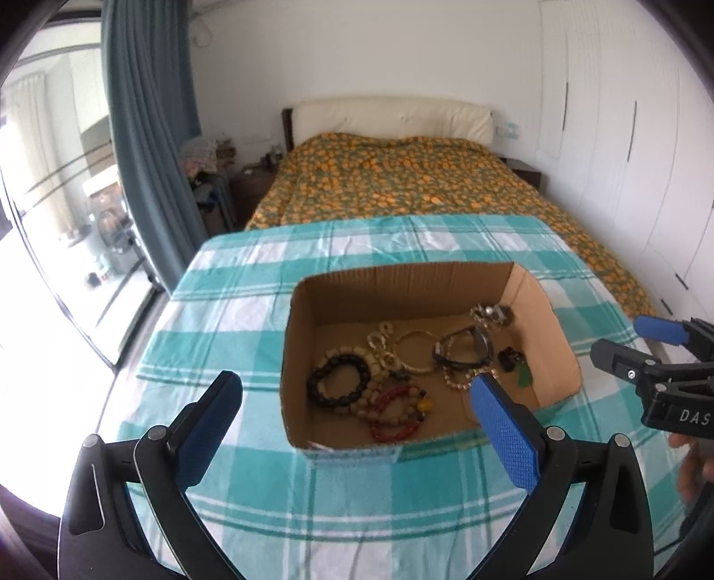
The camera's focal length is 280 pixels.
Of the two, point (319, 179) and point (267, 182), the one nearest the camera is point (319, 179).
Of the two, point (480, 337) and point (362, 82), the one nearest the camera is point (480, 337).
Of the two, point (461, 445) and point (258, 151), the one nearest the camera is point (461, 445).
The distance from the camera to point (510, 139) is 6 ft.
